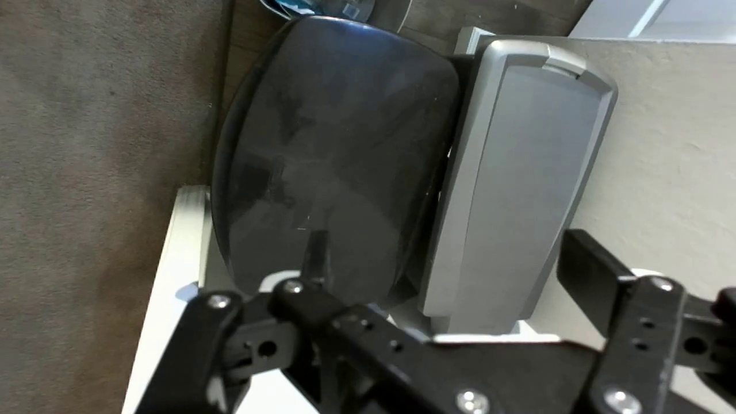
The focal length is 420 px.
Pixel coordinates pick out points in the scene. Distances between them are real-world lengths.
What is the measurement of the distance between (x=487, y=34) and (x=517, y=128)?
0.567 m

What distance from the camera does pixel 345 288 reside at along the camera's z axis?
2.034 ft

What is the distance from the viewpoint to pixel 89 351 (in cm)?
113.7

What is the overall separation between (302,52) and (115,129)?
2.297ft

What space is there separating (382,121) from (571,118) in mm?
280

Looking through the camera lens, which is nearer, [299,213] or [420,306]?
[299,213]

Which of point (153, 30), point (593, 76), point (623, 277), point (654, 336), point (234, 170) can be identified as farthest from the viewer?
point (153, 30)

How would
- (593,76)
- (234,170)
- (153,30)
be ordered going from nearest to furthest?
(234,170)
(593,76)
(153,30)

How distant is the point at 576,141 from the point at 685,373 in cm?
34.8

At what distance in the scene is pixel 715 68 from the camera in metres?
0.551

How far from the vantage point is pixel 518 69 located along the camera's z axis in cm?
54.7

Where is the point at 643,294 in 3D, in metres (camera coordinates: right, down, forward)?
(0.073, 0.023, 0.113)

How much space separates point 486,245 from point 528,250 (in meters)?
0.079

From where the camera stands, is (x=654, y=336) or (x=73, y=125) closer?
(x=654, y=336)

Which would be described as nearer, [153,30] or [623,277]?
[623,277]

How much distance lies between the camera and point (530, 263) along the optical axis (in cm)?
66.3

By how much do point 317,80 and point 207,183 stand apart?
684 millimetres

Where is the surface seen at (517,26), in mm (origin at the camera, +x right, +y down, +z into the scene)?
(385, -473, 1101)

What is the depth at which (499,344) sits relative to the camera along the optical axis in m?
0.097

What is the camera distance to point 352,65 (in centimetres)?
50.4

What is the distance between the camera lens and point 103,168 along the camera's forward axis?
0.988 m

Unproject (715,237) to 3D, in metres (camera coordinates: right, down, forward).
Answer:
(0.447, 0.038, 0.547)

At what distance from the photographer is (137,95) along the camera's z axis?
3.138 ft
